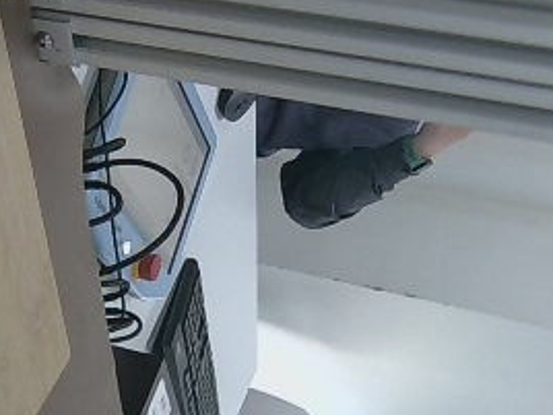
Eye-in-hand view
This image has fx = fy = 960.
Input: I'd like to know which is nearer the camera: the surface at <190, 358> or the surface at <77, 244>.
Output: In this photo, of the surface at <190, 358> and the surface at <77, 244>, the one closer to the camera is the surface at <77, 244>.
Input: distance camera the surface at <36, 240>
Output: In camera coordinates, the surface at <36, 240> has a depth of 544 mm.
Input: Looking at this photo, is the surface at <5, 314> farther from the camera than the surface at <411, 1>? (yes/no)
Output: yes
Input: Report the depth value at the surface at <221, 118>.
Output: From the lens, the surface at <221, 118> is about 1268 mm away.
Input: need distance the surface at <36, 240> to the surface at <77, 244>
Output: The direct distance between the surface at <36, 240> and the surface at <77, 244> works out to 87 mm.
